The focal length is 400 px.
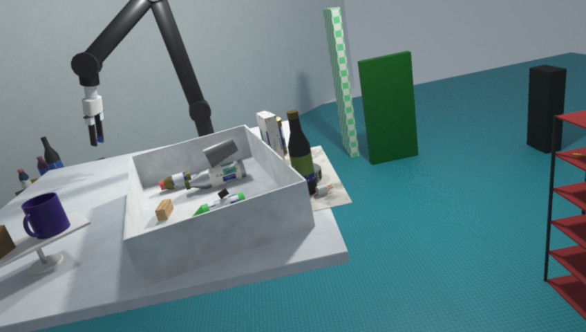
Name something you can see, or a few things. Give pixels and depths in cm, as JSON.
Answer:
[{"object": "box", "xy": [270, 131], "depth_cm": 126.1}, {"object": "bottle", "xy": [300, 151], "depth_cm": 104.8}, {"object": "block", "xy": [164, 209], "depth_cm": 110.6}]

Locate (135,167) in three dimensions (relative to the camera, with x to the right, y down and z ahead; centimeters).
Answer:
(-52.5, 0.3, 133.8)

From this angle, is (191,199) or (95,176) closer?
(191,199)

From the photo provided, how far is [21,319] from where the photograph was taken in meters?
0.82

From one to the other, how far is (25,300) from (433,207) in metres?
2.37

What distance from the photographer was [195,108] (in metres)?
1.55

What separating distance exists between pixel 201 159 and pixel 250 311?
1.03 metres

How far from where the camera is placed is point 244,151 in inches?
57.64

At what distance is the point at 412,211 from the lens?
2.69m

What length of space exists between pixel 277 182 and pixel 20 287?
68.2cm

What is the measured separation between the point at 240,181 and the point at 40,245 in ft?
1.82

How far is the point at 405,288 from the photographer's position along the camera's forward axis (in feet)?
6.69

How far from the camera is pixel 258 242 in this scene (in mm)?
910

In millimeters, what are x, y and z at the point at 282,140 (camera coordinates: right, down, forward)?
(-35, -90, 1392)

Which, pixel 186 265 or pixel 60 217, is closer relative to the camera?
pixel 186 265

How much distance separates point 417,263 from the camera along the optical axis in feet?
7.20

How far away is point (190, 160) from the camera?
1.41 m

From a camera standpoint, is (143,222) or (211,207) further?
(143,222)
